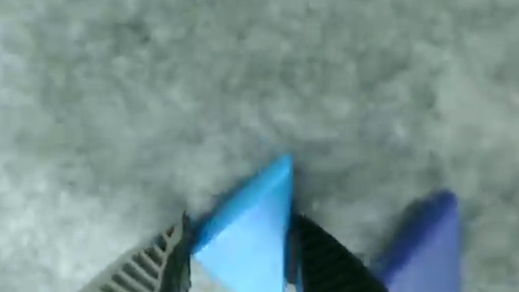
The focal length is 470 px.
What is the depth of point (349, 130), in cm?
10.9
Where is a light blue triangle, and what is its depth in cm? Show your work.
Position in the image: (240, 243)
Opposite edges: (198, 235), (284, 241)
Span in the image = √((284 - 198)² + (241 - 235)²) = 86 px
True span ≈ 2.1 cm
Distance from the camera = focal length × true span / span in the image = 470 × 2.1 / 86 = 11.5 cm
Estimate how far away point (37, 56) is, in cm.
10.1
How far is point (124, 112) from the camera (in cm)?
10.6
